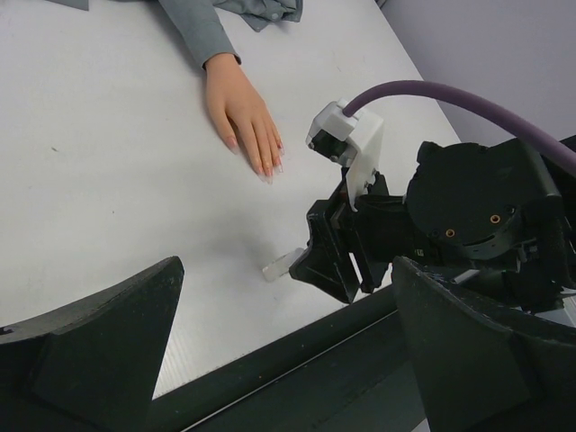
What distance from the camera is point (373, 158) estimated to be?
0.27m

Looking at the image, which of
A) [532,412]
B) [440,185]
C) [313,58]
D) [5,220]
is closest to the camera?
[532,412]

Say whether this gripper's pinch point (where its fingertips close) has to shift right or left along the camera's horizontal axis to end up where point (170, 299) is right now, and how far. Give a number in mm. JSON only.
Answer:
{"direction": "left", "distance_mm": 45}

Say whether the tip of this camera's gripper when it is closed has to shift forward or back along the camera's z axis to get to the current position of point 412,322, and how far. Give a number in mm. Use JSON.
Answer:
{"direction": "back", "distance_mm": 26}

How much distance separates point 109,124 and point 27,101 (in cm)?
8.1

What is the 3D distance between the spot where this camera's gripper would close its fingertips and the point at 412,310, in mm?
53

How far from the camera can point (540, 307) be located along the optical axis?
499mm

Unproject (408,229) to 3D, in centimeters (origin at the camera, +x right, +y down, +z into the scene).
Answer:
(8.8, 0.6, 26.4)

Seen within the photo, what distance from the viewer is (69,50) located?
1.391ft

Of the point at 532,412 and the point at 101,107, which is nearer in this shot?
the point at 532,412

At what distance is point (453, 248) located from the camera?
0.623 ft

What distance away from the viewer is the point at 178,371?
33.9 centimetres

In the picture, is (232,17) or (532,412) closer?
(532,412)

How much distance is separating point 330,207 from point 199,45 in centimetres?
34.6

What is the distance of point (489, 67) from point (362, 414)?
0.78m

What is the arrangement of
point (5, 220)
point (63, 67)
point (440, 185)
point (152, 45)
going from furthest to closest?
point (152, 45)
point (63, 67)
point (5, 220)
point (440, 185)

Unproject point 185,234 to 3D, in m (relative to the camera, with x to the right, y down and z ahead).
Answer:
(-0.118, 0.015, 0.401)

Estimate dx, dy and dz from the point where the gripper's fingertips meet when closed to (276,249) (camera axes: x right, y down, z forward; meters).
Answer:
(-0.016, 0.019, 0.301)

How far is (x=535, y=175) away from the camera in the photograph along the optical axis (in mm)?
165

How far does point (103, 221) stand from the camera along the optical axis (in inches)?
14.28

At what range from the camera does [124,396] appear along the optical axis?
0.323ft

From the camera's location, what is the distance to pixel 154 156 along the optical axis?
1.383 feet

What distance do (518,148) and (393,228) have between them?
0.11m

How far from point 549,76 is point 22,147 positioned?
2.974ft

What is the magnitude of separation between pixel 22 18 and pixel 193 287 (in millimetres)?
376

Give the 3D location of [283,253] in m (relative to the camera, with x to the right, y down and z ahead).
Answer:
(-0.009, 0.041, 0.452)

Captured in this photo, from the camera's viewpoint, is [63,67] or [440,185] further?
[63,67]
